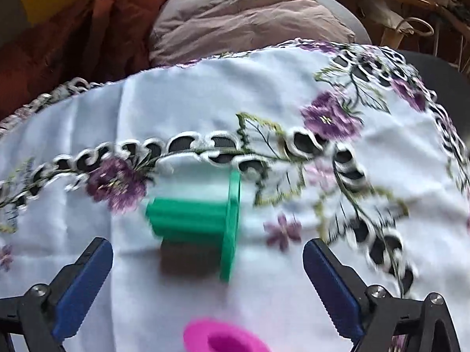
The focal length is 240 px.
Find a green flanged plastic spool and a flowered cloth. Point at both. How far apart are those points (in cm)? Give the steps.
Green flanged plastic spool: at (177, 220), depth ≈ 14.7 cm
Flowered cloth: at (345, 153), depth ≈ 19.1 cm
Difference in the image plane ≈ 14.9 cm
Depth difference = 19.1 - 14.7 = 4.4 cm
Distance = √(difference in the image plane² + depth difference²) = √(14.9² + 4.4²) = 15.5 cm
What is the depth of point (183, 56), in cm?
35.2
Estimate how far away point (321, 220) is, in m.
0.17
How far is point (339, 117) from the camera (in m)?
0.21
